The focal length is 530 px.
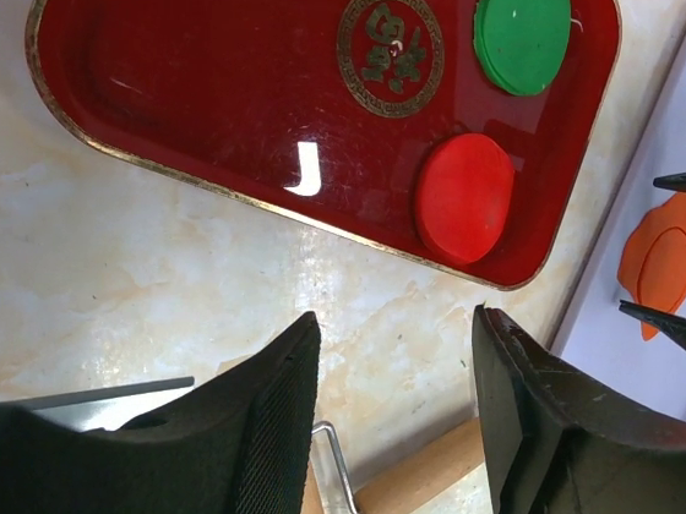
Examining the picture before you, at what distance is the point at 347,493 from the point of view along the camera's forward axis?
0.250 meters

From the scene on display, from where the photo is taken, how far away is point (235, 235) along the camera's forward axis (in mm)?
214

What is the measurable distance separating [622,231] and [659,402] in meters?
0.167

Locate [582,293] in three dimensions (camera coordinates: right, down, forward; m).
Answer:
(0.150, 0.023, 0.317)

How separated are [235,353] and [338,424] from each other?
67 mm

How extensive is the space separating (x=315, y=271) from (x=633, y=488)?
191mm

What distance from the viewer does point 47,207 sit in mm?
183

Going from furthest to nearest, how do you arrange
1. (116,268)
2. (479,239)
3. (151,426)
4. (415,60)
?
1. (479,239)
2. (415,60)
3. (116,268)
4. (151,426)

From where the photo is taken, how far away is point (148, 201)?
0.645ft

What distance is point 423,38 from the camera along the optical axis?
0.232m

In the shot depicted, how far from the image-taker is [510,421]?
0.099 meters

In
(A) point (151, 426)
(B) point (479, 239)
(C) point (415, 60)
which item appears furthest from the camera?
(B) point (479, 239)

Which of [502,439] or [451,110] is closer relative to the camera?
[502,439]

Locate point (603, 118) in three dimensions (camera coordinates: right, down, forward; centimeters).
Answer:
(15.8, -8.5, 30.4)

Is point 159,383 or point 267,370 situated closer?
point 267,370

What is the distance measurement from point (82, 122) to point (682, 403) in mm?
477

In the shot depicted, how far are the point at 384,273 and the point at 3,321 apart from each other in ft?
0.480

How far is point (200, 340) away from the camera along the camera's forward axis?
21.6cm

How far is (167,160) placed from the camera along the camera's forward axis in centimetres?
18.2

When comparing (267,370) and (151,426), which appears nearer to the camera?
(151,426)

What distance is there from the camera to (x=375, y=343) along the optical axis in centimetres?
25.7

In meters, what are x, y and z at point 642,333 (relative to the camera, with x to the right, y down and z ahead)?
(0.222, 0.057, 0.368)

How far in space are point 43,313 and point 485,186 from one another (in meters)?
0.192
